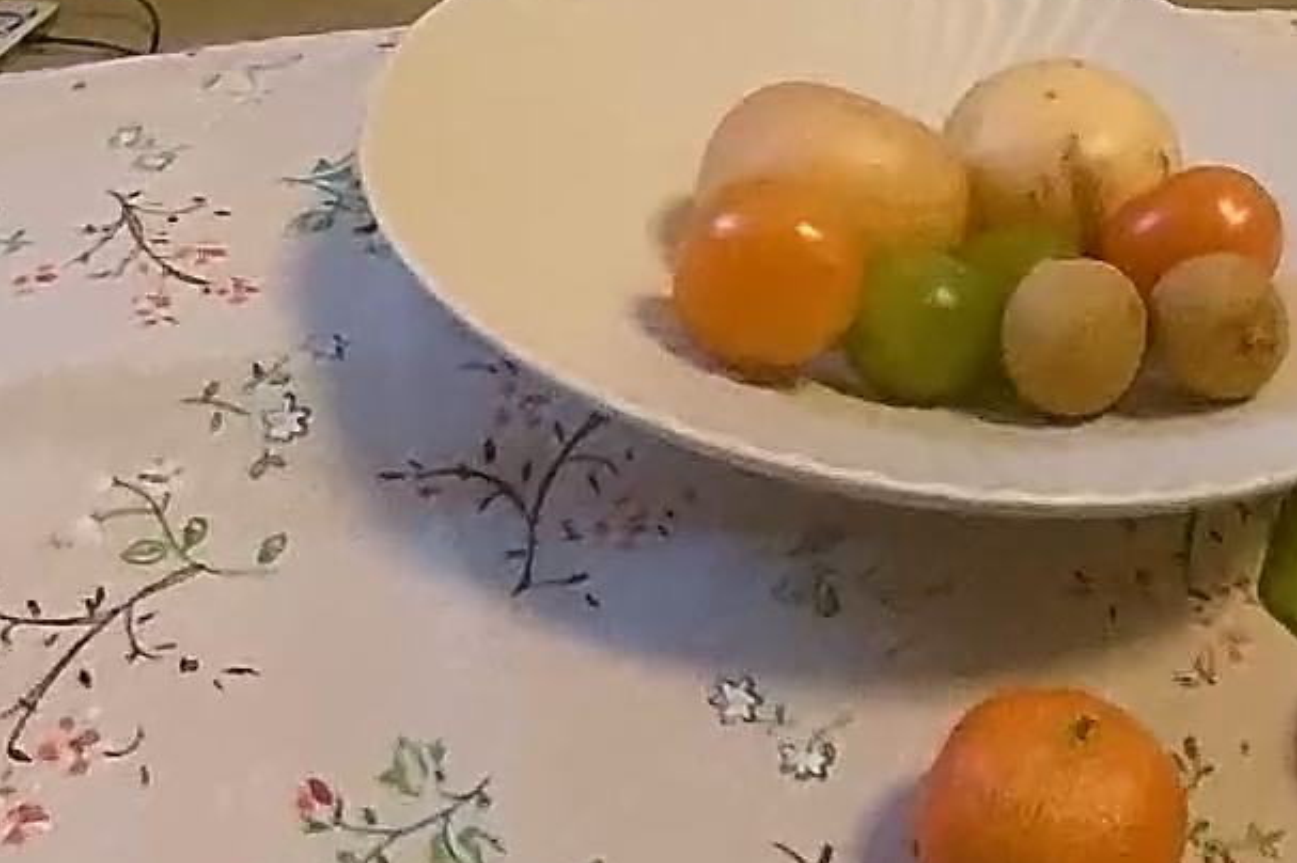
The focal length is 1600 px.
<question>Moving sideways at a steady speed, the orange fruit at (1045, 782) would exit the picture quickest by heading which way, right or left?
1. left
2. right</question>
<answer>2.</answer>
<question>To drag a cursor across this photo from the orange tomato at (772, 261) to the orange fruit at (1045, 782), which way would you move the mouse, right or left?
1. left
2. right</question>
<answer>2.</answer>
